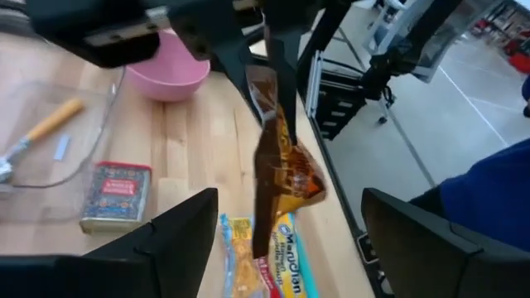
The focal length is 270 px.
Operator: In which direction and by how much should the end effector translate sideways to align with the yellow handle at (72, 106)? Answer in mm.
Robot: left 312
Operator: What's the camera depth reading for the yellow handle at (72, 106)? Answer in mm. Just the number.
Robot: 410
